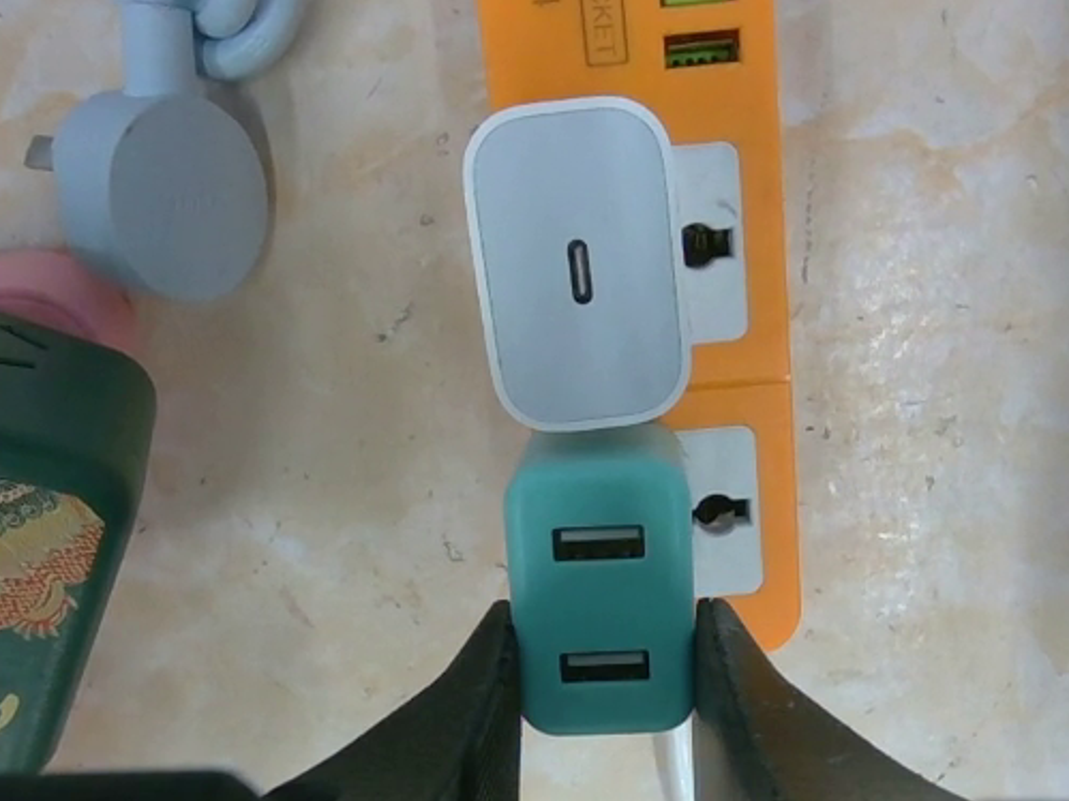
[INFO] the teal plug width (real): 2.5 centimetres.
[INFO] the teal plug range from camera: 12.5 centimetres.
